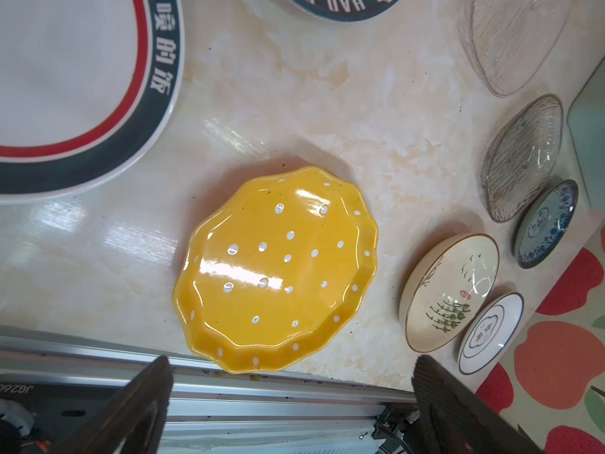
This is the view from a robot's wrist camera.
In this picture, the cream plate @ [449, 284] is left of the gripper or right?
Right
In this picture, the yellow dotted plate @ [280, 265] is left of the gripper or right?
Left
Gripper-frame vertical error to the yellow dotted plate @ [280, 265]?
5.6 centimeters down
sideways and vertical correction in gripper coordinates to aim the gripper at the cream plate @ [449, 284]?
24.0 centimeters right and 16.4 centimeters down
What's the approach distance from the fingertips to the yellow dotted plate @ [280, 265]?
Approx. 13.8 centimeters
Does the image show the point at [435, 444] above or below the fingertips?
Below
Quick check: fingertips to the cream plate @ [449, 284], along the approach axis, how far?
Approx. 24.0 centimeters
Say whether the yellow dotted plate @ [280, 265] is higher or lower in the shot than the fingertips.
Higher
